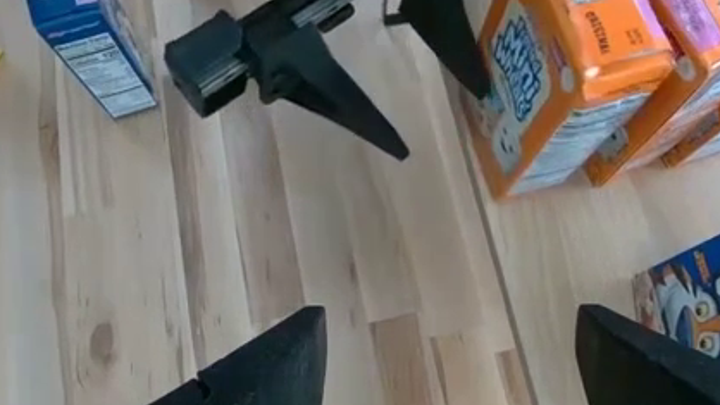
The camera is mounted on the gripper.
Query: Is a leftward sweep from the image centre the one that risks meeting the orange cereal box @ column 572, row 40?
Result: No
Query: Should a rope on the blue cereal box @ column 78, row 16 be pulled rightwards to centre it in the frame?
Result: Yes
